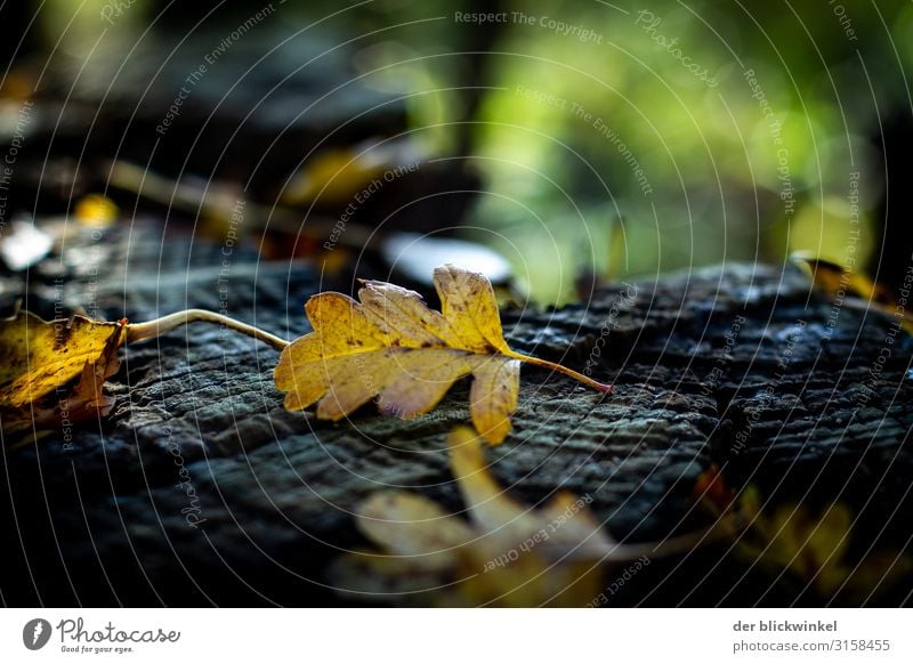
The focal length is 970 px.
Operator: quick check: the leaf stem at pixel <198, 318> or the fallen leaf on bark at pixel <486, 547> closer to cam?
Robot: the fallen leaf on bark
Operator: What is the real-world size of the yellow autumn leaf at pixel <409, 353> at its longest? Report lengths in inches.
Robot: 2.3 inches
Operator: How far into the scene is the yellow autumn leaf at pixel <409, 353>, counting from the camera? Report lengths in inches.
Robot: 6.8 inches
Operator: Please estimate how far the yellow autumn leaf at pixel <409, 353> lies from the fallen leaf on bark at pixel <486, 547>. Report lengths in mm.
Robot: 38 millimetres
